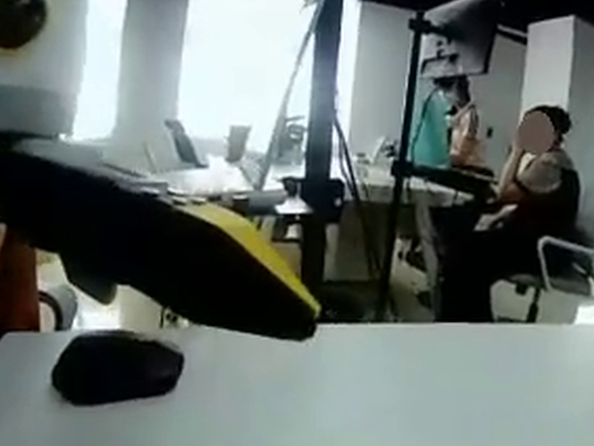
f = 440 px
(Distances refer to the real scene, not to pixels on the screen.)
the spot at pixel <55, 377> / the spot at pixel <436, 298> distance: 1.9m
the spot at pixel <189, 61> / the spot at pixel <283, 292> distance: 4.4m
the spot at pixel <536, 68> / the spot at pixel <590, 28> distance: 0.7m
